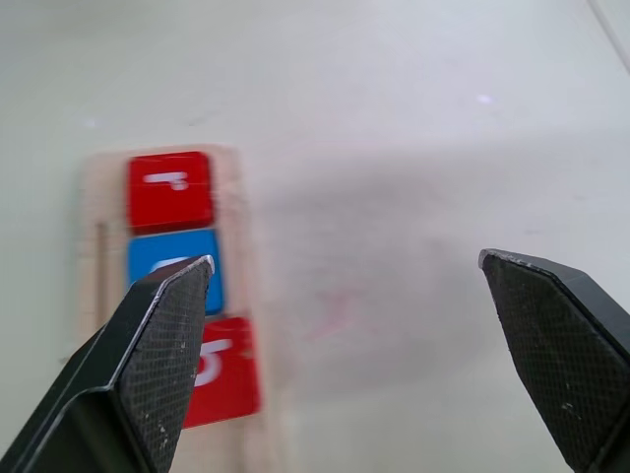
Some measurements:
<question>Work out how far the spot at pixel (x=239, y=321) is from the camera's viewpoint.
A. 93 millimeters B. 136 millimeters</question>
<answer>B</answer>
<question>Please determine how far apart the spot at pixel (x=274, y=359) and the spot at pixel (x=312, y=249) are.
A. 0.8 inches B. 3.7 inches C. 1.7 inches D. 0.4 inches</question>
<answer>C</answer>
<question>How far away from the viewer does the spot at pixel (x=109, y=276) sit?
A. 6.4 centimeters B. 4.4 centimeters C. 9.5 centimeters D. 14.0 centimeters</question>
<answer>D</answer>
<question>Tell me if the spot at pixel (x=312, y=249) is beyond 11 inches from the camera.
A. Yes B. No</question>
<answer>B</answer>
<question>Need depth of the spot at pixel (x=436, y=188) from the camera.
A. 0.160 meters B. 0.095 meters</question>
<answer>A</answer>
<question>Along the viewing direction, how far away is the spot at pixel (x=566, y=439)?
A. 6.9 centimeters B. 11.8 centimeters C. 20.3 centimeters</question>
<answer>A</answer>
